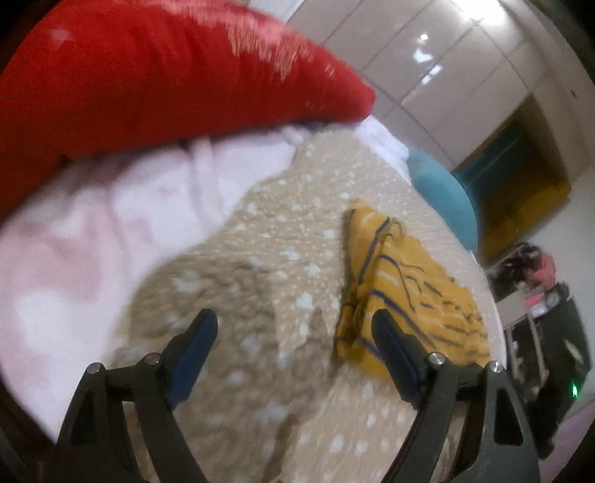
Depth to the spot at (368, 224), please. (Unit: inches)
I'd say 9.3 in.
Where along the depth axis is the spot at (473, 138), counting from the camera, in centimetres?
The camera is 147.7 cm from the spot at (473, 138).
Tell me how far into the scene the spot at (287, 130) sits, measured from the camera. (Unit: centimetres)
Estimated at 34.2 cm.
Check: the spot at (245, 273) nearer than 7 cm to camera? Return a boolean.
false
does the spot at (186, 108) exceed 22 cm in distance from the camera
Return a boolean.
false
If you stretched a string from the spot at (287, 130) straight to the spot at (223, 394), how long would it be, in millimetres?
Straight line: 365 mm.
